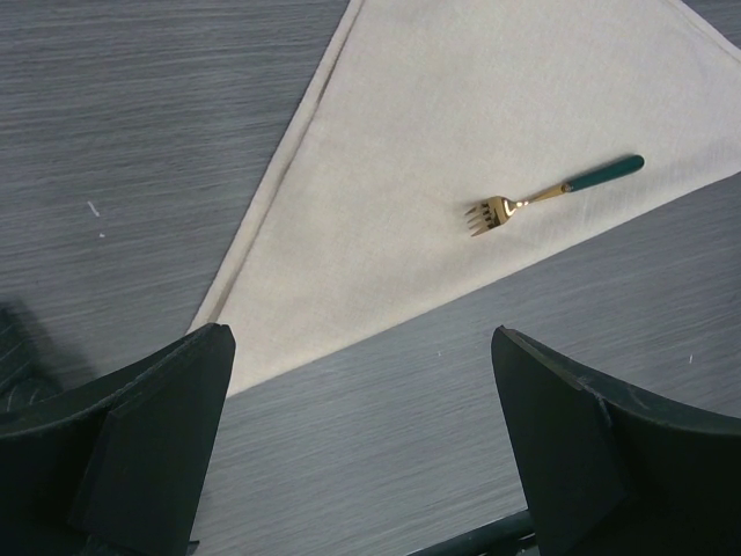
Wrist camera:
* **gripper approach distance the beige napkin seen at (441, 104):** 249 millimetres
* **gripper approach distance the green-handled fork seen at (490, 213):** 199 millimetres
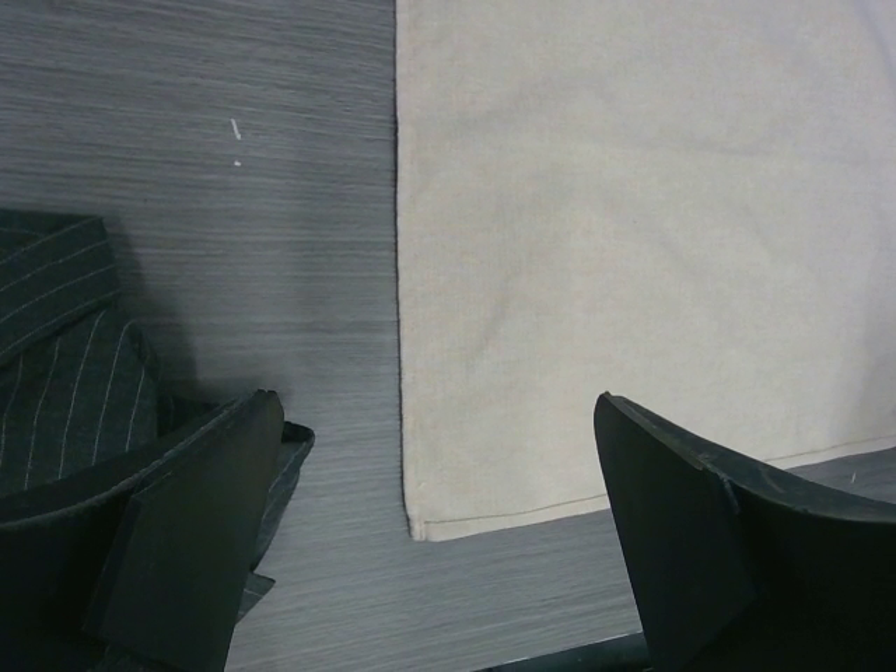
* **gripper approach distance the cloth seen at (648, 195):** 236 millimetres
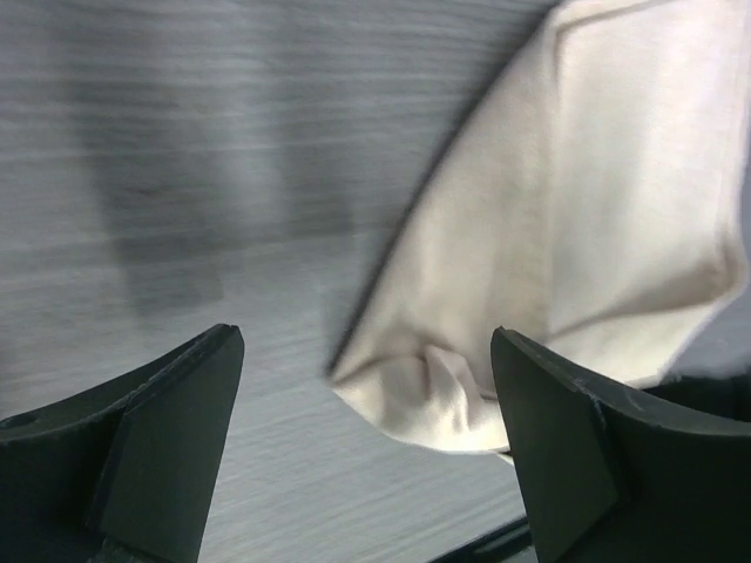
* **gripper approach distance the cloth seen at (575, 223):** 95 millimetres
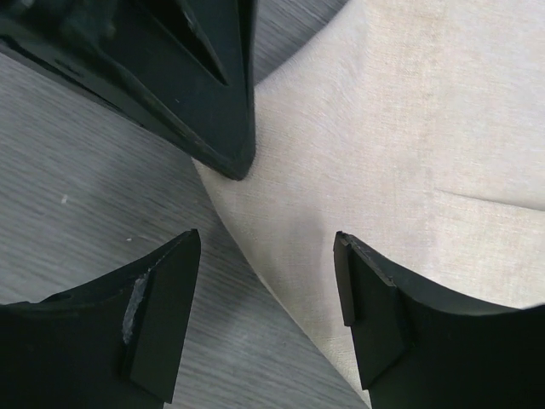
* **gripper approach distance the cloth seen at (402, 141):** 81 millimetres
